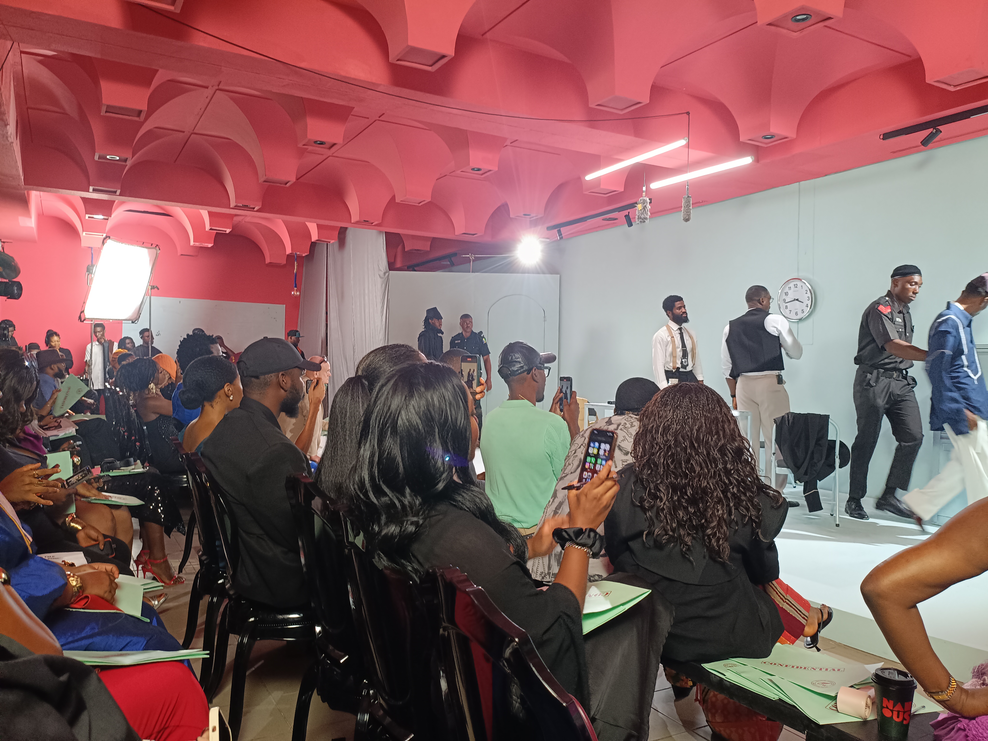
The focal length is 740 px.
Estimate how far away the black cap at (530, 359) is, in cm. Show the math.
Opposite edges: (497, 372), (555, 354)
Physical size ≈ 24.1 cm
Size in pixels = sqrt((555 - 497)^2 + (372 - 354)^2) = 61 px
Depth = focal length * physical size / size in pixels = 740 * 24.1 / 61 = 292.4 cm
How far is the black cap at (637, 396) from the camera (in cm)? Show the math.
Opposite edges: (616, 389), (660, 389)
Physical size ≈ 16.0 cm
Size in pixels = 660 - 616 = 44 px
Depth = focal length * physical size / size in pixels = 740 * 16.0 / 44 = 269.1 cm
